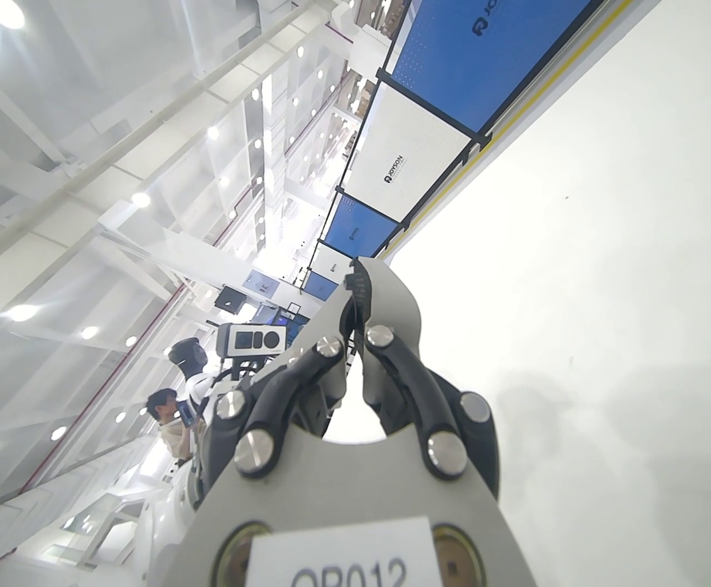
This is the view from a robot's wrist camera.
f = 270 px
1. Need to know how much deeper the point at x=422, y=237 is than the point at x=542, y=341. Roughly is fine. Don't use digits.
Seventeen inches.
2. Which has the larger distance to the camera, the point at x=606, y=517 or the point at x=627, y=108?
The point at x=627, y=108.
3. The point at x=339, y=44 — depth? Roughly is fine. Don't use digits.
Two hundred seventy-five inches.
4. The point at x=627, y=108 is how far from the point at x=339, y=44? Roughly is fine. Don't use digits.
Three hundred sixty-nine inches.
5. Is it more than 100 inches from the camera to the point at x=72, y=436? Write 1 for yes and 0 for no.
1
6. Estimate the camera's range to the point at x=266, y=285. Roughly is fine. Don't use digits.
Two hundred thirty-three inches.
